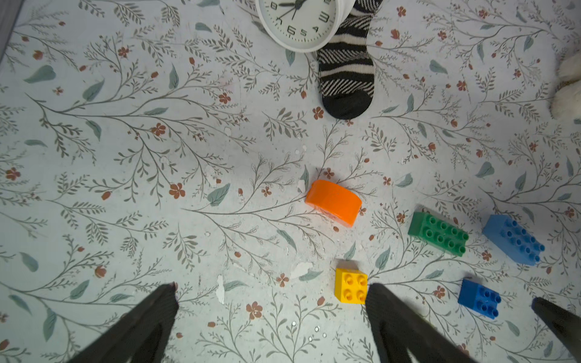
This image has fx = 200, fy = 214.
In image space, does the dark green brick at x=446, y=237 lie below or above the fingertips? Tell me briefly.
In the picture, the dark green brick at x=446, y=237 is above the fingertips.

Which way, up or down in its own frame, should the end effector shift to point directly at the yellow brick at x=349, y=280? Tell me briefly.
You'd move down.

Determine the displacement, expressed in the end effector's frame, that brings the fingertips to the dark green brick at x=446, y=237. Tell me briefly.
It's 216 mm right, 89 mm down and 136 mm forward.

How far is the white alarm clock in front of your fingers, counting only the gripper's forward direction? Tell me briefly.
236 mm from the fingertips.

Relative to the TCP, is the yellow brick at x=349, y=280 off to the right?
Yep.

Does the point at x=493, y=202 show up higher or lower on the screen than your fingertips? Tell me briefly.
In the 2D image, the point at x=493, y=202 appears higher than the fingertips.

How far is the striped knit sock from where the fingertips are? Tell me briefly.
Around 291 mm to the striped knit sock.

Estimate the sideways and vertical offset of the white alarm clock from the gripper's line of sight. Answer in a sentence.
Move 30 mm right and 135 mm up to align with the white alarm clock.

